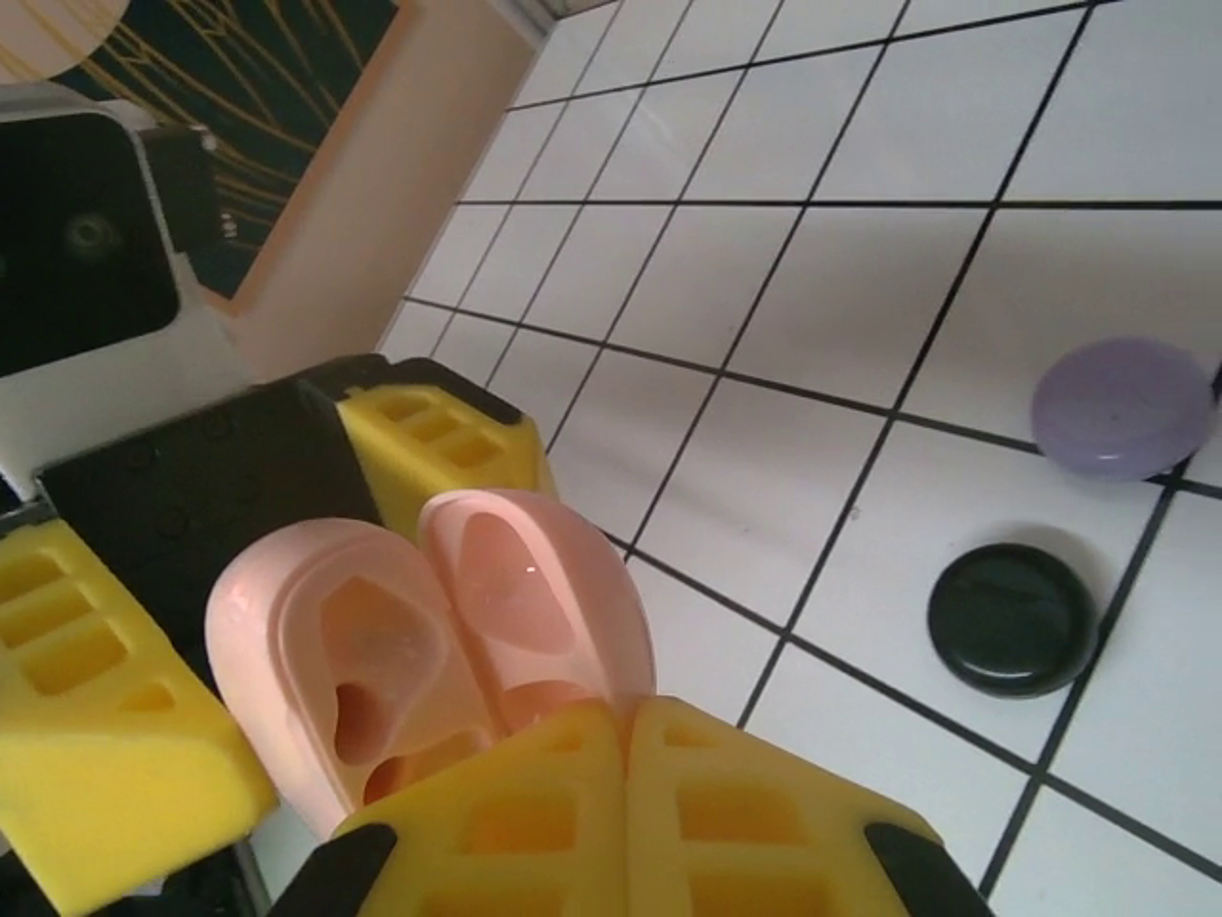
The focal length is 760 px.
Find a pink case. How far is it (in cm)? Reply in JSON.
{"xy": [375, 658], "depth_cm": 8.3}
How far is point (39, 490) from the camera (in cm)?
13.7
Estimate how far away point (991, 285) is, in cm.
30.2
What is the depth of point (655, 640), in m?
0.345
